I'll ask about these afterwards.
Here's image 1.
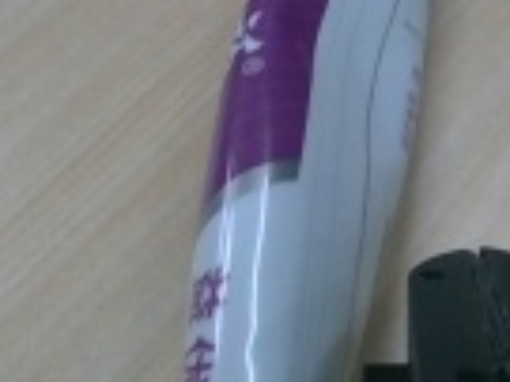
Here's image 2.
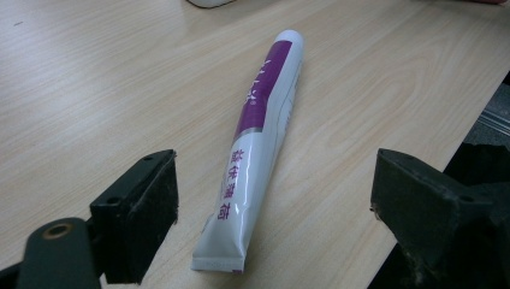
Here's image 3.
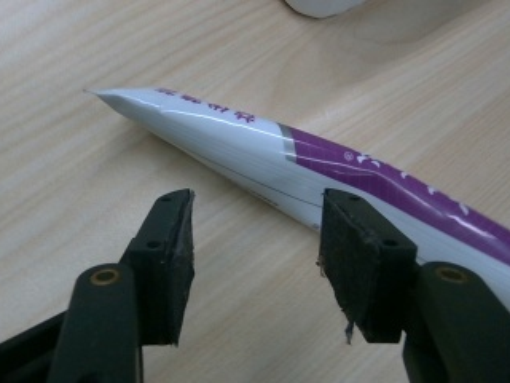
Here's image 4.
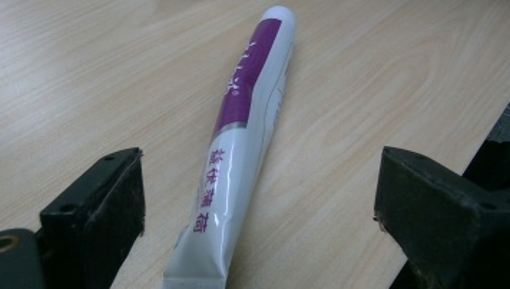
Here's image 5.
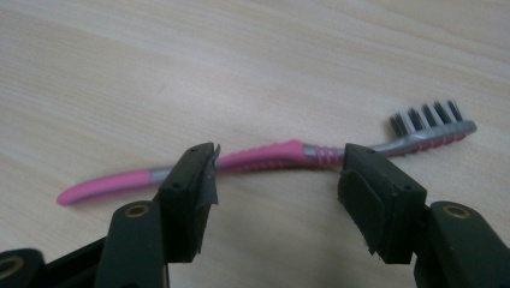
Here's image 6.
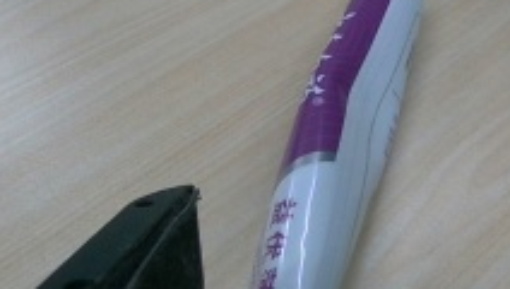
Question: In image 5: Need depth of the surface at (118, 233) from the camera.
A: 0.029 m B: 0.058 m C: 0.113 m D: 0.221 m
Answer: B

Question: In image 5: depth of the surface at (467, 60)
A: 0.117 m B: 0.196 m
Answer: A

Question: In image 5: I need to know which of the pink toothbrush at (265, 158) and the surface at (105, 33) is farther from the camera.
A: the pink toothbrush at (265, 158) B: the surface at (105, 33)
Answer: B

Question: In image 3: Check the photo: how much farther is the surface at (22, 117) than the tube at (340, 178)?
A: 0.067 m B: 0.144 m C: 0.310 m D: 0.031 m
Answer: D

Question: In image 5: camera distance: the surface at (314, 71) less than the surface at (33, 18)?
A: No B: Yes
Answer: B

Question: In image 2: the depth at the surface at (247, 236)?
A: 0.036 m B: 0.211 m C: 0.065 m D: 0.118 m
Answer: D

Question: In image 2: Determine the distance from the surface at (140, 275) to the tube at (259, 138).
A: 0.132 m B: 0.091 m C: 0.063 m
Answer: B

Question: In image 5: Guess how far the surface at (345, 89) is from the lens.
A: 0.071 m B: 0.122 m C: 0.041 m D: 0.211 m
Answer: B

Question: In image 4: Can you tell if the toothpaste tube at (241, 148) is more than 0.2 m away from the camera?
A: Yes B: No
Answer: B

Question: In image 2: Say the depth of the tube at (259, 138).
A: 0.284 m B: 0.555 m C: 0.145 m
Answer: C

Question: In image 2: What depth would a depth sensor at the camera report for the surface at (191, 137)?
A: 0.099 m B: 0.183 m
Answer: B

